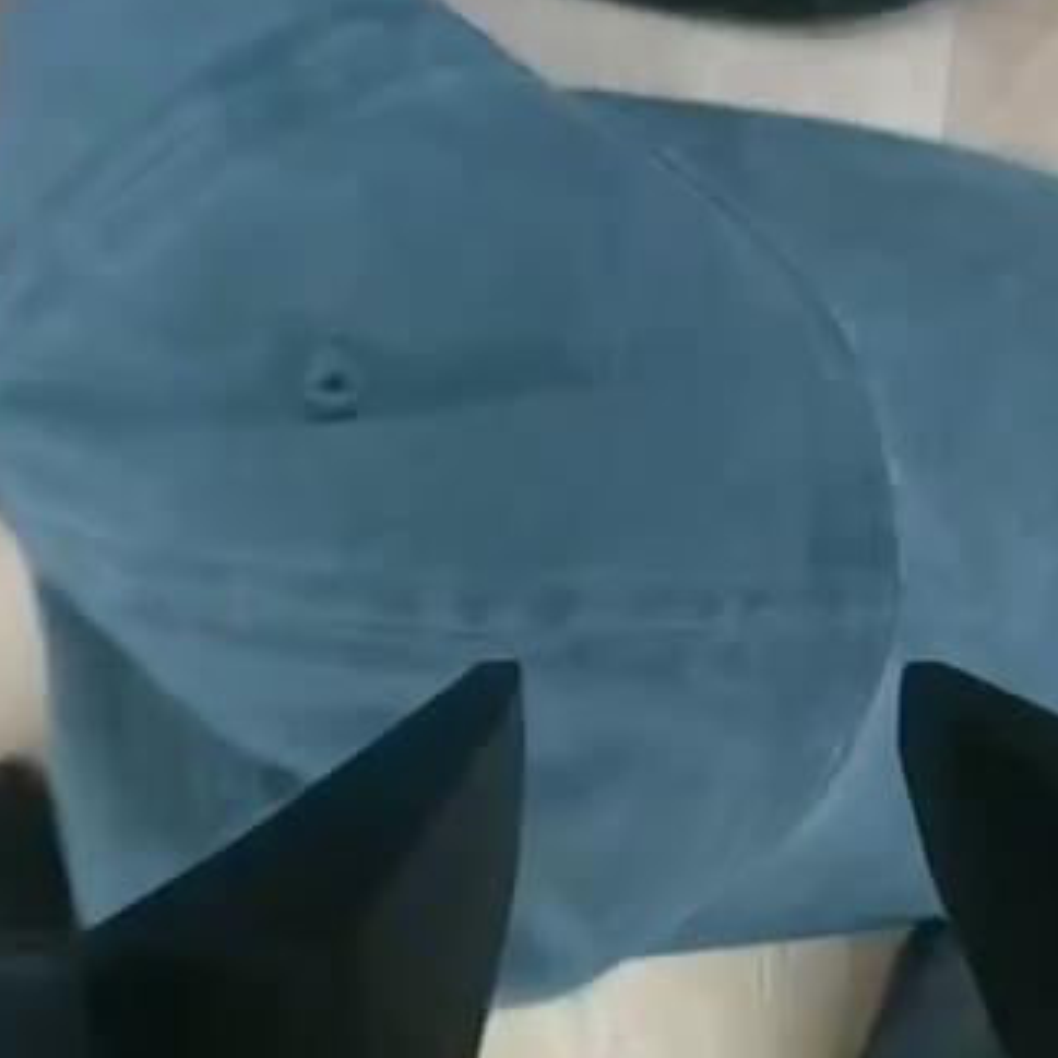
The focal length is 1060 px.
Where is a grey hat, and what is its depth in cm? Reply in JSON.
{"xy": [705, 404], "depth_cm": 13.1}
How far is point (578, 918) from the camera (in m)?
0.142
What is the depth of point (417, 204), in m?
0.122
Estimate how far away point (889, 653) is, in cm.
15.3
